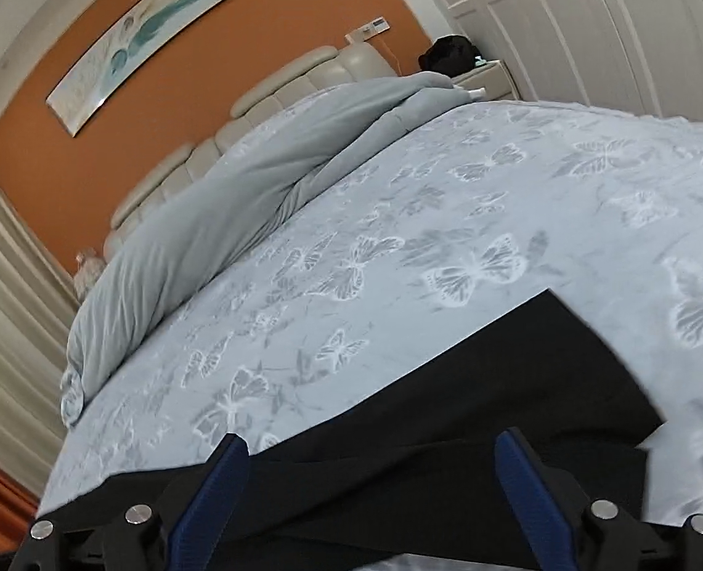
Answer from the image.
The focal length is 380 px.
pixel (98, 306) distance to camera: 1034 mm
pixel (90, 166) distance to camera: 1879 mm
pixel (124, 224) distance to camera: 1893 mm
